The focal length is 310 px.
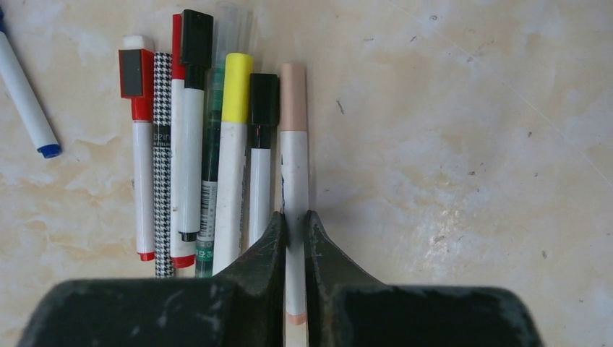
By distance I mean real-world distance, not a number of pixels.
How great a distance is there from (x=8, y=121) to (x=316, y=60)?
17.8 cm

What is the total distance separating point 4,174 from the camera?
0.586 ft

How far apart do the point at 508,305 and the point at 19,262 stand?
0.806 ft

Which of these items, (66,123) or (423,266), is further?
(66,123)

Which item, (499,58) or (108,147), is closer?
(499,58)

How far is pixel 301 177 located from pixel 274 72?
0.052 meters

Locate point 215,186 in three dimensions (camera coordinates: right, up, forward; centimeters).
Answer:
(-4.4, -0.5, 15.1)

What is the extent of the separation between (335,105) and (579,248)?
4.96 inches

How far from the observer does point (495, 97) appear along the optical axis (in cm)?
13.7

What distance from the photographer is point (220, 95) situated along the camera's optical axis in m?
0.146

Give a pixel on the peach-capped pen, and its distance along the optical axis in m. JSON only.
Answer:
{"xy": [294, 144], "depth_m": 0.143}

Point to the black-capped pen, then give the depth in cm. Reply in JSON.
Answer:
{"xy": [262, 144], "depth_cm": 14.5}

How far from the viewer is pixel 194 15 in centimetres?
13.6

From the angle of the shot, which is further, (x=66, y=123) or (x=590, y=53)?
(x=66, y=123)

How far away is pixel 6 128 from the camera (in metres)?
0.176

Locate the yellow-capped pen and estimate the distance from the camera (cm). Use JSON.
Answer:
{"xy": [233, 130], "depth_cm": 14.3}

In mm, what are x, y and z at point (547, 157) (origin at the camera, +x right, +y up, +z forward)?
(106, 8, 135)

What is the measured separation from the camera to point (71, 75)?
167 mm

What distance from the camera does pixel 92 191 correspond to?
0.171m

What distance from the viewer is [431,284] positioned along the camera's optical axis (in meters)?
0.148
